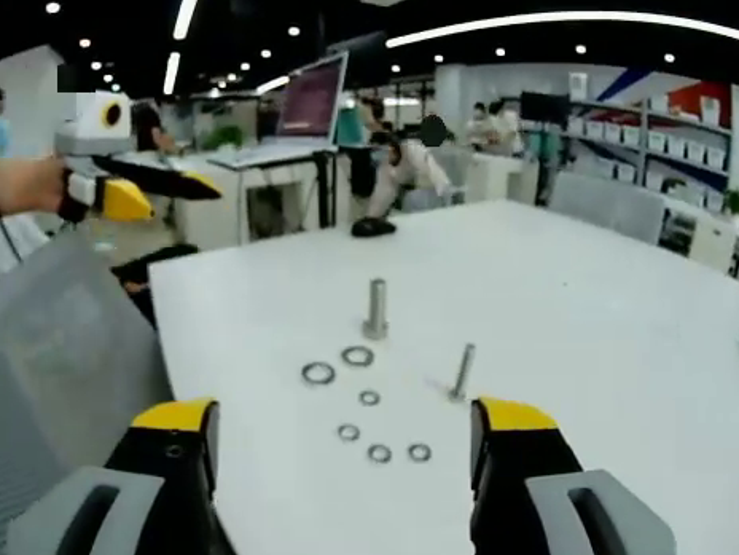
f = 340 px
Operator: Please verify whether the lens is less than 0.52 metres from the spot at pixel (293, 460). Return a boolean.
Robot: true
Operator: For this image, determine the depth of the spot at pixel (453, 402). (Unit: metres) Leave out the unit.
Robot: 0.294
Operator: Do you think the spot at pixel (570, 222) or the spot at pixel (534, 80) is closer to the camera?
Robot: spot at pixel (570, 222)
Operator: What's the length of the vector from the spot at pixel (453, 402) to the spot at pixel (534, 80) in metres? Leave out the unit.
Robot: 5.208
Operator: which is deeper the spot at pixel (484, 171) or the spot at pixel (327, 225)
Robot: spot at pixel (484, 171)
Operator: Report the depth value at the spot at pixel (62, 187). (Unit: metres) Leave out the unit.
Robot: 0.195
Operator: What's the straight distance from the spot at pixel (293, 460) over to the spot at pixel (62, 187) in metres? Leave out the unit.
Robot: 0.303
